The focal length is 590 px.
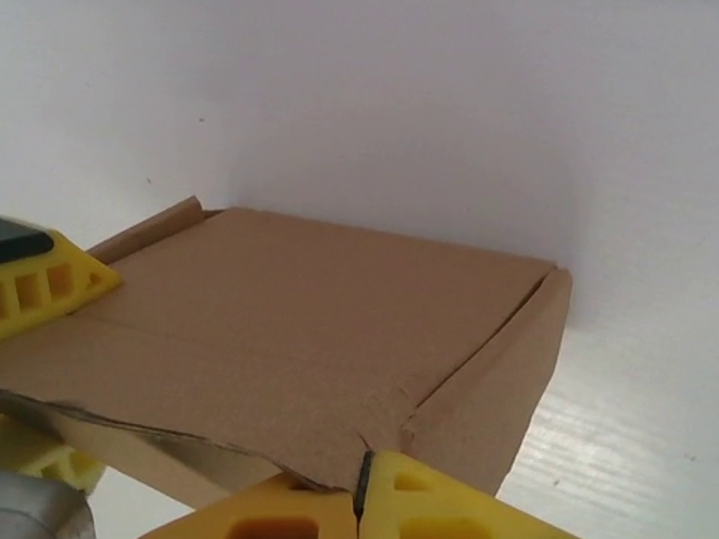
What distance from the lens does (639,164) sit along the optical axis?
186 millimetres

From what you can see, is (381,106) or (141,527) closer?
(381,106)

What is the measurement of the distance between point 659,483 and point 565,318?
68mm

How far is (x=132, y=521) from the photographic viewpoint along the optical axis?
344 millimetres

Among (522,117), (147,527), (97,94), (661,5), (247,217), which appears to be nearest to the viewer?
(661,5)

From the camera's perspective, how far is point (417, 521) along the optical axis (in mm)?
71

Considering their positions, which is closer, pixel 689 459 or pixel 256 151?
pixel 689 459

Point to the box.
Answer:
[299, 330]

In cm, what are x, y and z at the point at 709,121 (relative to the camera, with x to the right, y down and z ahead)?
(10.6, -4.5, 17.5)

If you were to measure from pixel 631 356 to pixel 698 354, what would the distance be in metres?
0.020

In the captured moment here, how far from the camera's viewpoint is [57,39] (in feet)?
0.920

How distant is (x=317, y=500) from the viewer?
7.5 centimetres

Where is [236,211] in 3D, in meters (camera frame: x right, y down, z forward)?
(-0.053, -0.025, 0.251)

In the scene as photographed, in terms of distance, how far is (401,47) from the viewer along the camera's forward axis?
0.209 meters

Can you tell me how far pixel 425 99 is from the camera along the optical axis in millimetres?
210

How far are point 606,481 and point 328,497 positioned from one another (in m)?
0.175

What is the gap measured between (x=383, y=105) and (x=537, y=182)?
0.208 ft

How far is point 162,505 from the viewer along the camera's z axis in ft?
1.081
